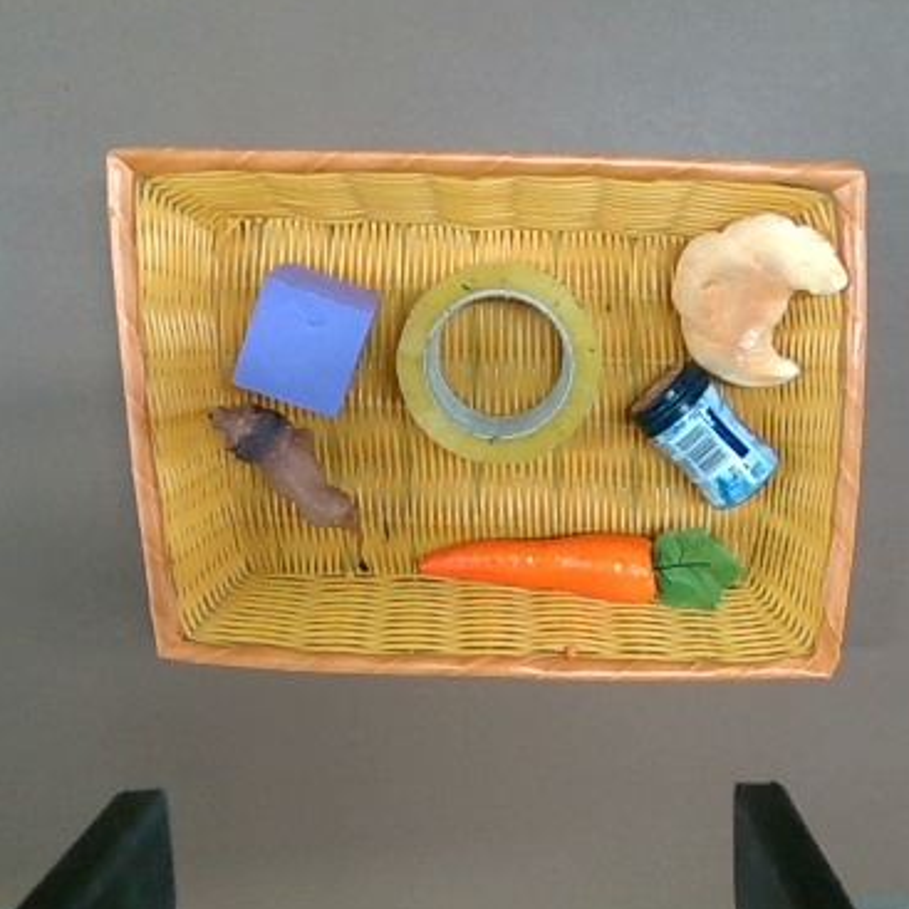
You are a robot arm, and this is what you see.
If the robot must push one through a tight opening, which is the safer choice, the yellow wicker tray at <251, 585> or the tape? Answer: The tape
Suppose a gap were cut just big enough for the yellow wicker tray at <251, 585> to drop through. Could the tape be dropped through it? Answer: Yes
